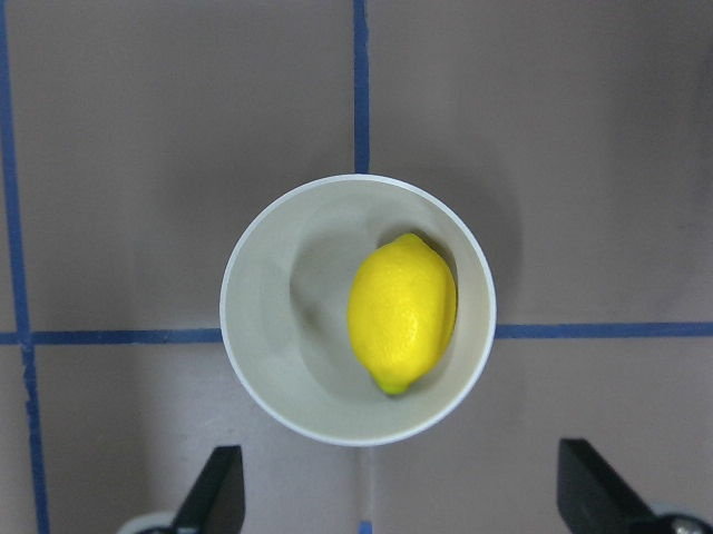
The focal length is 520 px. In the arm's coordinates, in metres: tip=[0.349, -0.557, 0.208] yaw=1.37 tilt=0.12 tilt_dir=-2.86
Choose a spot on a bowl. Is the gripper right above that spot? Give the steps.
Bowl: pixel (295, 260)
Going straight down, the gripper lands at: (394, 365)
Gap right in the picture ~ -0.063 m
Gap up in the picture ~ 0.062 m
Picture right, in the arm's axes = (cos(yaw), sin(yaw)) = (cos(1.37), sin(1.37)) = (0.199, 0.980)
Picture up, in the arm's axes = (-sin(yaw), cos(yaw)) = (-0.980, 0.199)
Move = gap right * picture right + gap up * picture up = -0.063 * (0.199, 0.980) + 0.062 * (-0.980, 0.199) = (-0.073, -0.049) m
Target = tip + move = (0.349, -0.557) + (-0.073, -0.049) = (0.276, -0.606) m
Length of the move = sqrt((-0.073)**2 + (-0.049)**2) = 0.088 m
Lined up (within 0.02 m)? 0.088 >= 0.02, so no
